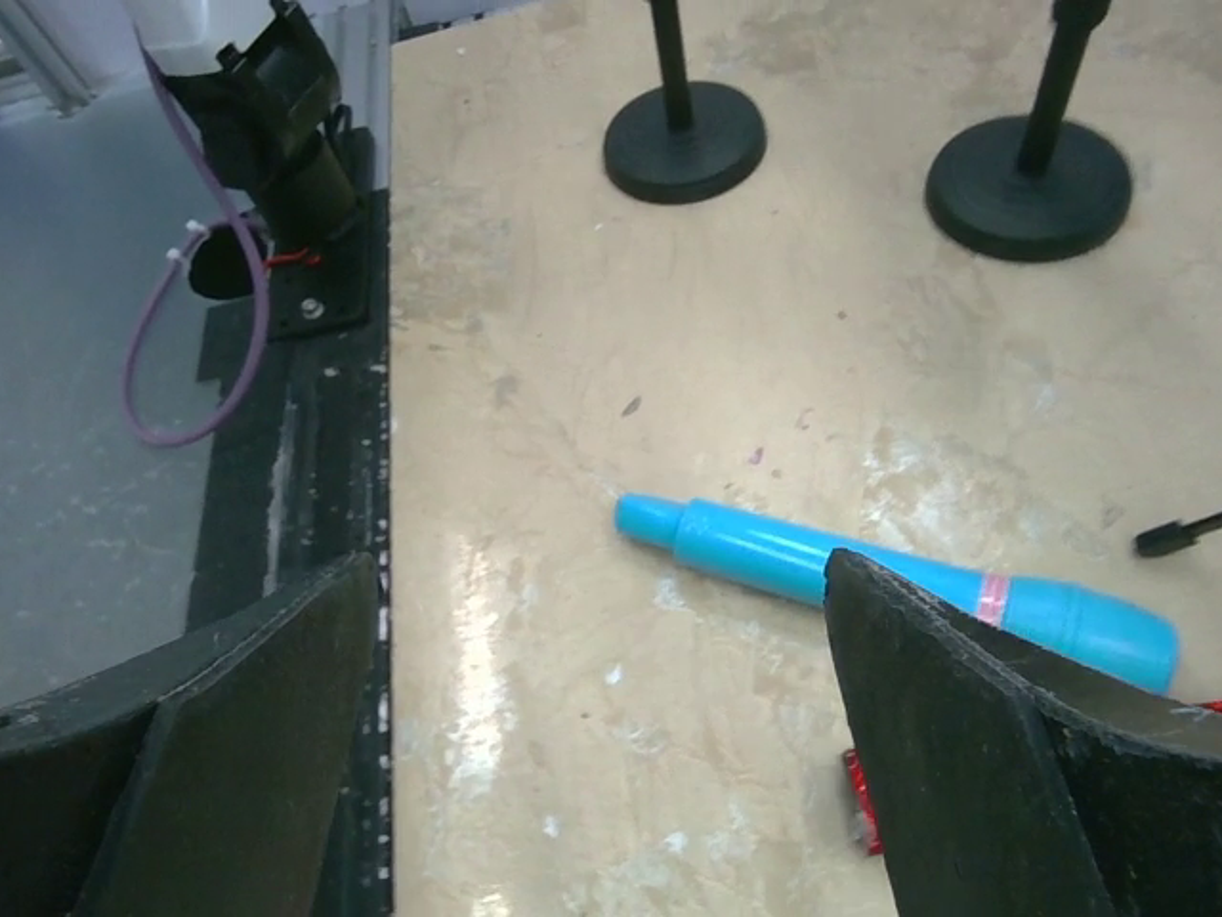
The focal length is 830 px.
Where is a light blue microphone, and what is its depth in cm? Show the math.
Position in the image: (737, 545)
Edges: (617, 512), (1176, 654)
Size in the image = sqrt((1176 - 617)^2 + (654 - 512)^2) = 577 px
Real size ≈ 23.3 cm
Distance from the camera = focal length * real size / size in the image = 830 * 23.3 / 577 = 33.5 cm
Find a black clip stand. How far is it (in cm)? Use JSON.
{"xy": [686, 134], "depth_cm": 54.3}
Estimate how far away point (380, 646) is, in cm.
41.1
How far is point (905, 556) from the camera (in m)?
0.352
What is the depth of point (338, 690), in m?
0.125
